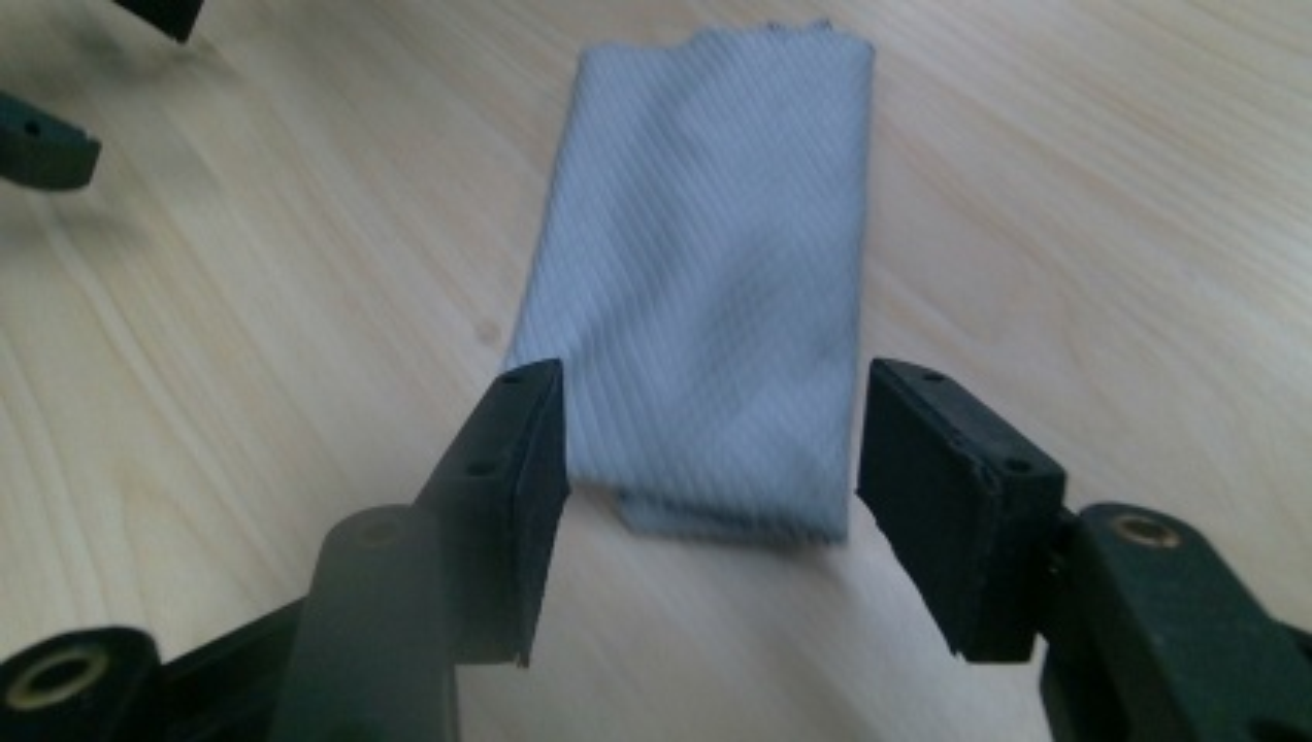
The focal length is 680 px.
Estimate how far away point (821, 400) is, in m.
0.138
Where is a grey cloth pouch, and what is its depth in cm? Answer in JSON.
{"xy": [691, 307], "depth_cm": 14.6}
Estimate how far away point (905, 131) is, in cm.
17.9
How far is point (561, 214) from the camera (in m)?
0.162
